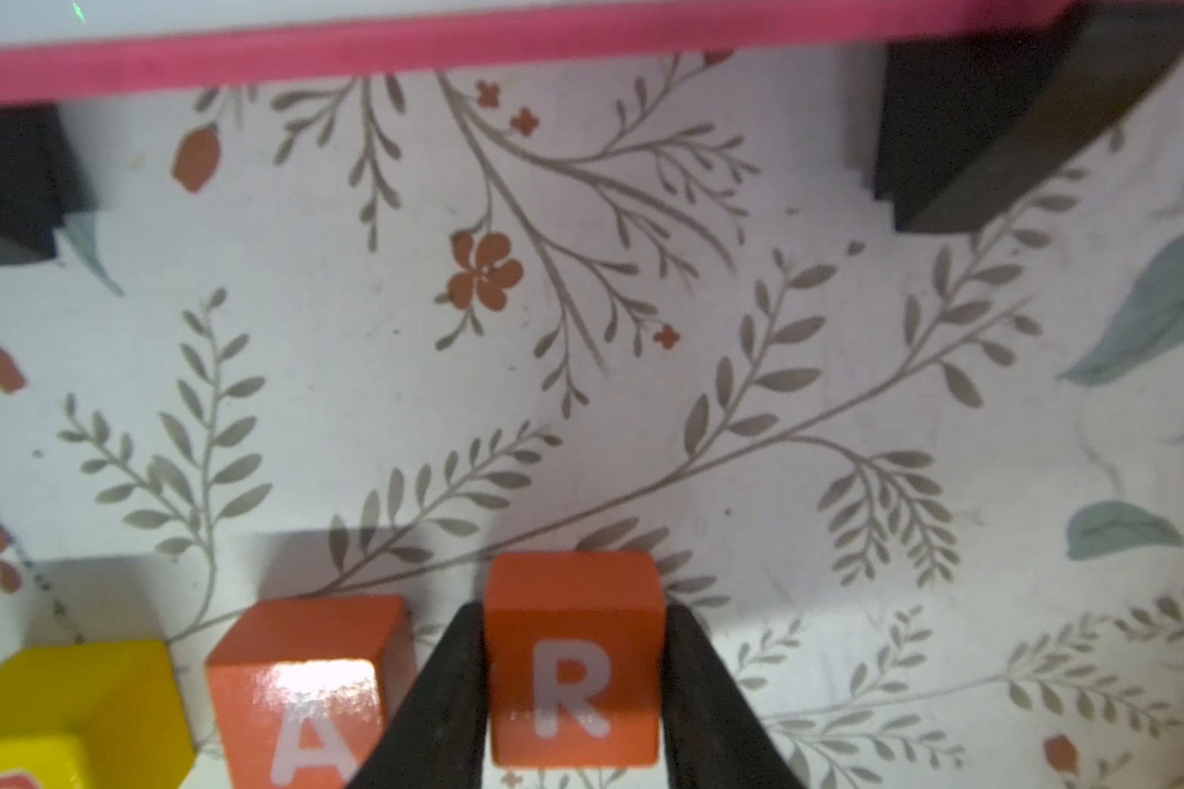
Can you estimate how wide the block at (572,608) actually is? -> About 2.8 centimeters.
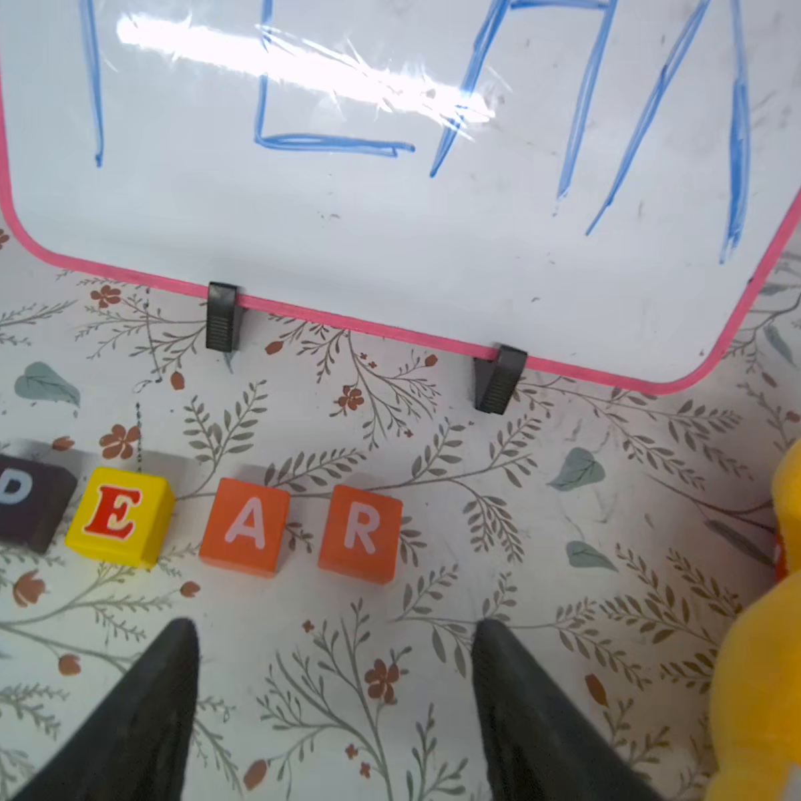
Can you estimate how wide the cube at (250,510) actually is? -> About 2.9 centimeters.
